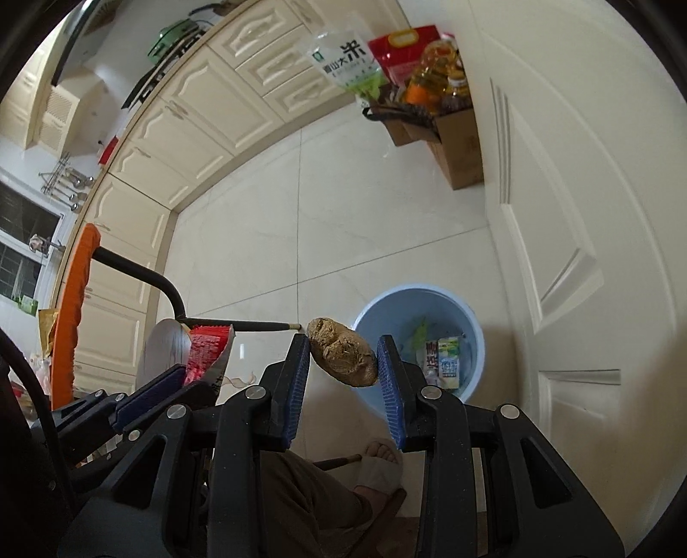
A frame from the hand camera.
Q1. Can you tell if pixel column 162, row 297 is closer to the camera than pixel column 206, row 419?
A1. No

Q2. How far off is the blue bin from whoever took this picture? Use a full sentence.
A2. The image puts the blue bin at a depth of 48.2 cm.

